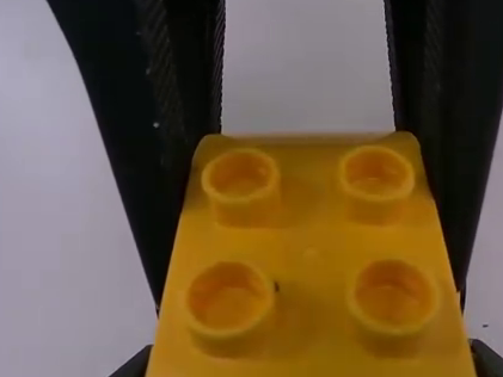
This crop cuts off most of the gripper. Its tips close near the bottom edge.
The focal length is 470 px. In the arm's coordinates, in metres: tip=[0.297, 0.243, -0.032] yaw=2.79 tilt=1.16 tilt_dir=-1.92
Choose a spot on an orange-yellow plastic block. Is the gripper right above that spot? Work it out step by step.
Orange-yellow plastic block: pixel (312, 353)
Spot straight below the gripper: (313, 370)
Offset right in the picture ≈ -0.001 m
Offset up in the picture ≈ -0.013 m (as if seen from straight overhead; perspective puts the point's pixel above the landing spot)
Picture right, in the arm's axes = (cos(yaw), sin(yaw)) = (cos(2.79), sin(2.79)) = (-0.939, 0.344)
Picture up, in the arm's axes = (-sin(yaw), cos(yaw)) = (-0.344, -0.939)
Move = offset right × picture right + offset up × picture up = -0.001 × (-0.939, 0.344) + (-0.013) × (-0.344, -0.939) = (0.005, 0.012) m
Goal = tip + move = (0.297, 0.243) + (0.005, 0.012) = (0.302, 0.255) m
Distance to move = √(0.005² + 0.012²) = 0.013 m
Lined up (within 0.02 m)? 0.013 < 0.02, so yes
